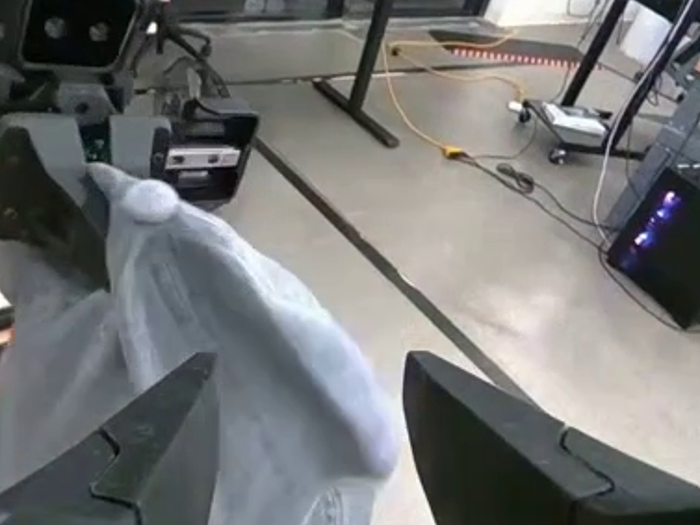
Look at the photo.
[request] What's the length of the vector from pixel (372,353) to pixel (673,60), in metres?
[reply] Around 2.236 m.
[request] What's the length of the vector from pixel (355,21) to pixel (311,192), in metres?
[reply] Around 2.631 m.
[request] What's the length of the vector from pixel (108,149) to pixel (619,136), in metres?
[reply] Around 3.698 m.
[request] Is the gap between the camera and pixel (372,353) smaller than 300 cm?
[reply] Yes
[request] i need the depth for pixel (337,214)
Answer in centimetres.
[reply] 262.8 cm.
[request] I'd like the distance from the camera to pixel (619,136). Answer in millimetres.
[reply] About 3531 mm from the camera.
